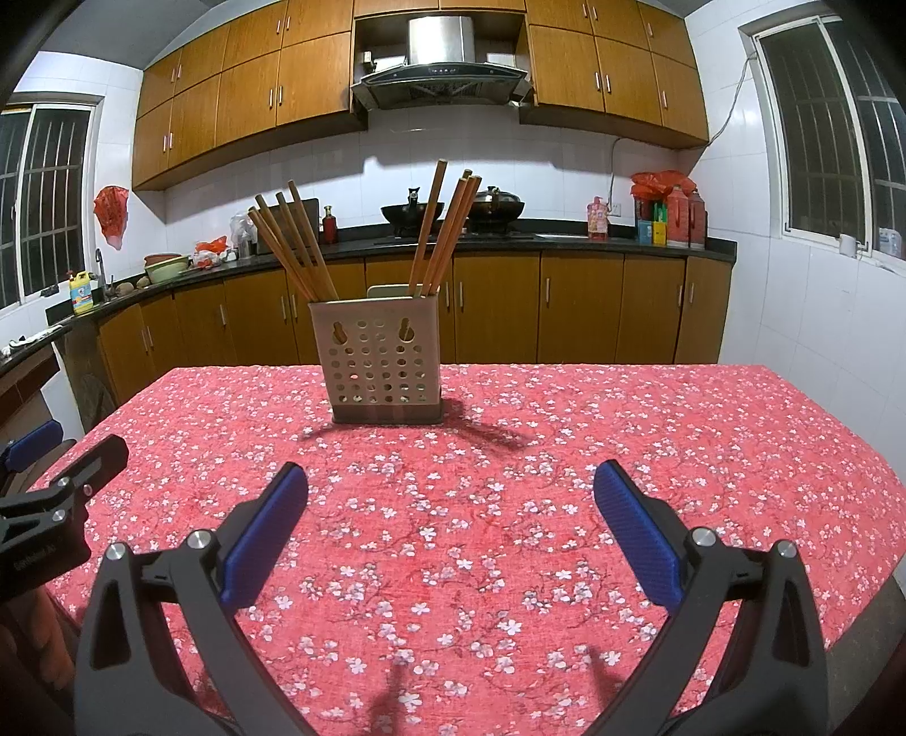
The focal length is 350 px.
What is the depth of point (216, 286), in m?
1.398
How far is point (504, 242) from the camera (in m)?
1.375
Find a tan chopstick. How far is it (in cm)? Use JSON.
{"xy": [310, 236], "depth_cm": 29.6}
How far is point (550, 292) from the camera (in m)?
1.462
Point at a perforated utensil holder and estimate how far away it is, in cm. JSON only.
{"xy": [379, 346], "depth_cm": 34.4}
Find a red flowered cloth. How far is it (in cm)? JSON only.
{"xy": [451, 583], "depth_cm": 19.6}
